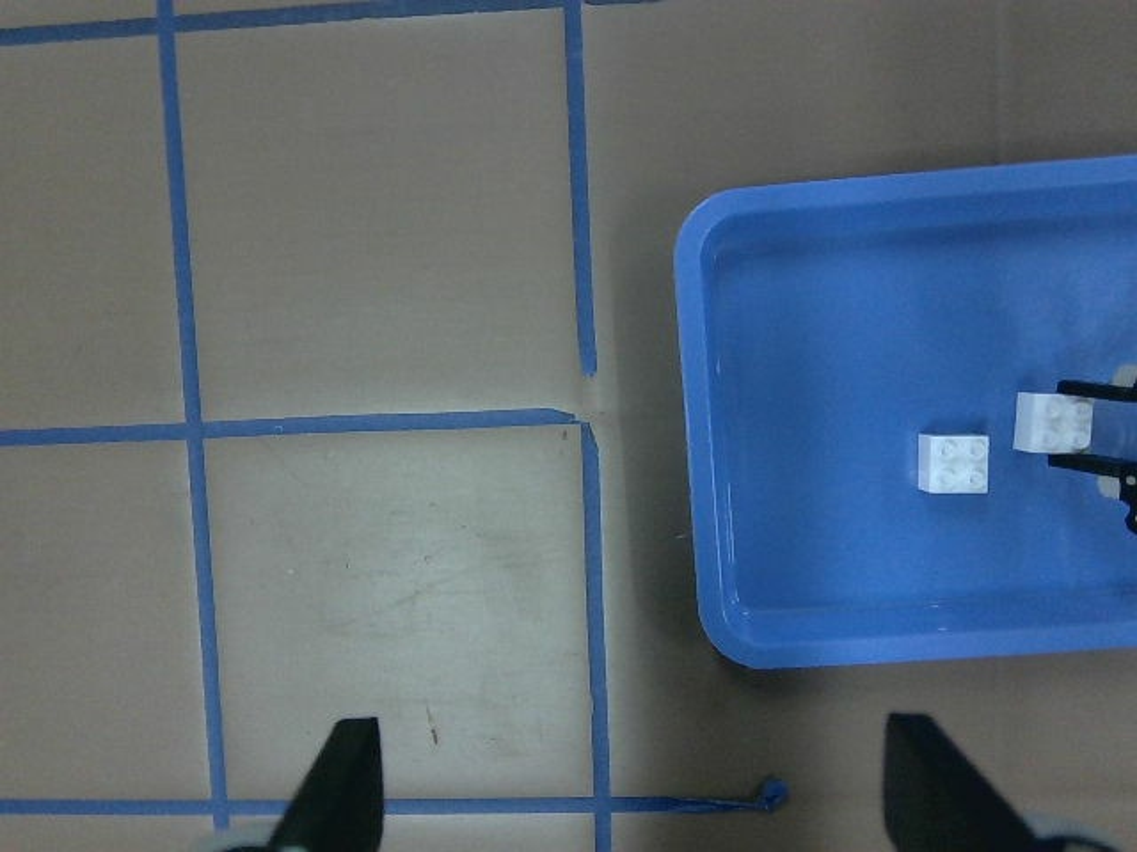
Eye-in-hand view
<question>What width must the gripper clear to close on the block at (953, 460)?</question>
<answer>0.036 m</answer>
